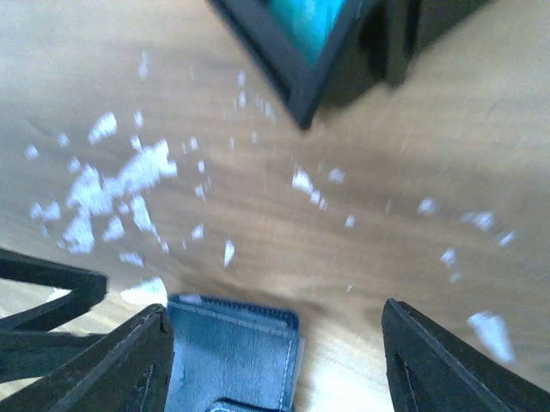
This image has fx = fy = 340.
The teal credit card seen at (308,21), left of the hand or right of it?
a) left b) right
b
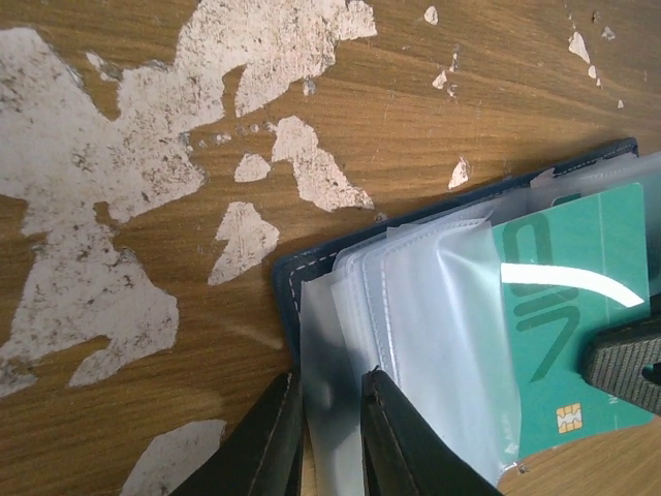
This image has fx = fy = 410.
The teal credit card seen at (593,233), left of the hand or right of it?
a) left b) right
b
